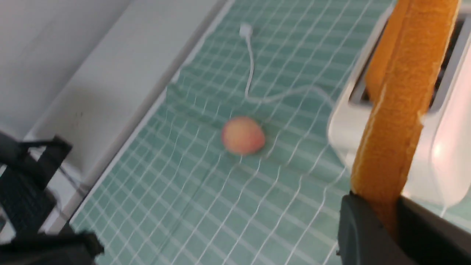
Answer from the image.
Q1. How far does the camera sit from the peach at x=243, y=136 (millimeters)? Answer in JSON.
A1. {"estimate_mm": 594}

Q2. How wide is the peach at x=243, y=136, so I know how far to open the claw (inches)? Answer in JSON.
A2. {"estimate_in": 2.9}

